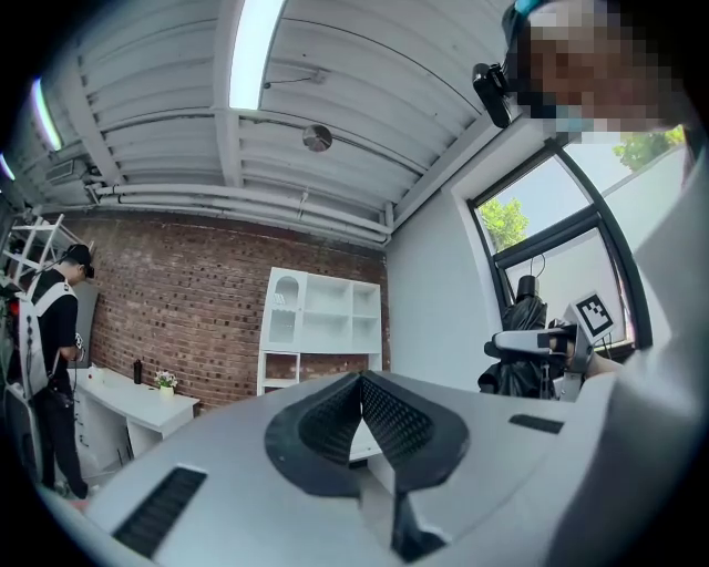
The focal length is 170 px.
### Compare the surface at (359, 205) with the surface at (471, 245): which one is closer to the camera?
surface at (471, 245)

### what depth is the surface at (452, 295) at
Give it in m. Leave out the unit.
1.18

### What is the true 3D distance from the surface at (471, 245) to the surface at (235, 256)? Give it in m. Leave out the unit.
2.11

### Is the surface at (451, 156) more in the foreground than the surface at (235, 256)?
yes

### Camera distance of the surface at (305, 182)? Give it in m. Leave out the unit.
1.62

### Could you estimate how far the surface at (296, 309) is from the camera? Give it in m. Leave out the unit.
1.24

